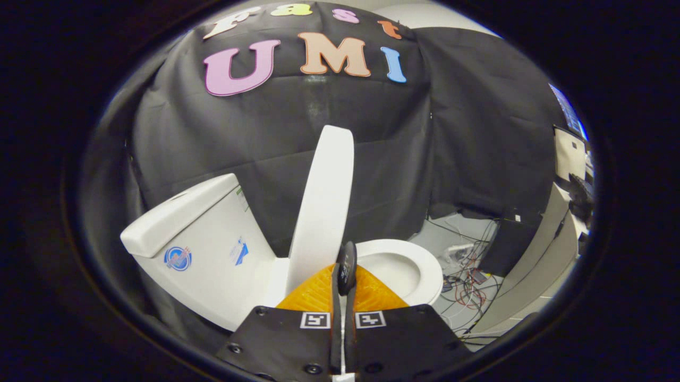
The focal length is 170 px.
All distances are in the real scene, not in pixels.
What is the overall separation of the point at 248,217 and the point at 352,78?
0.72 m

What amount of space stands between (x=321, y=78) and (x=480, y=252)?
4.261 feet

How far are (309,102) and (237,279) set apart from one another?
667mm

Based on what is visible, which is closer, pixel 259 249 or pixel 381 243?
pixel 259 249

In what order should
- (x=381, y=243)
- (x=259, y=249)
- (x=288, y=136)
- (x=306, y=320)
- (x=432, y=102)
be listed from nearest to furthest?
(x=306, y=320) → (x=259, y=249) → (x=381, y=243) → (x=288, y=136) → (x=432, y=102)

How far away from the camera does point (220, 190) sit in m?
0.28

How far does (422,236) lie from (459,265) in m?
0.32

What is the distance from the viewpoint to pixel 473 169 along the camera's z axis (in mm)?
925

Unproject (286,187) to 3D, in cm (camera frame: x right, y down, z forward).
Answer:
(-21.6, -4.4, 62.3)

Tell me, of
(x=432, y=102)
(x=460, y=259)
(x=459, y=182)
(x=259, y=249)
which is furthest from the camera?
(x=459, y=182)

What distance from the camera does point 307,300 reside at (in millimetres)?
85

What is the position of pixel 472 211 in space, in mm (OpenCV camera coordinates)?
(961, 117, 1058)

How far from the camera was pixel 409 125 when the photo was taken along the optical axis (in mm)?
807

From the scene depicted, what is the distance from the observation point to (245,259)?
30.8 centimetres

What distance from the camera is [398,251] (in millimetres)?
416

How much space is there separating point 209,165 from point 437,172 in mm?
1263

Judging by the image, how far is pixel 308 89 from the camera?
0.53m

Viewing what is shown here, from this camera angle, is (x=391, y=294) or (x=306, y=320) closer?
(x=306, y=320)

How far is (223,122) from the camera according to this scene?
1.437 ft

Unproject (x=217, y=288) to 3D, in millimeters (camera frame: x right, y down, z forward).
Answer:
(-206, 169, 185)

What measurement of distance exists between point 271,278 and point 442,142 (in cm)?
121.5

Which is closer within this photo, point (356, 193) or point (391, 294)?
point (391, 294)

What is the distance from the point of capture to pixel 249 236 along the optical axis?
1.196 feet
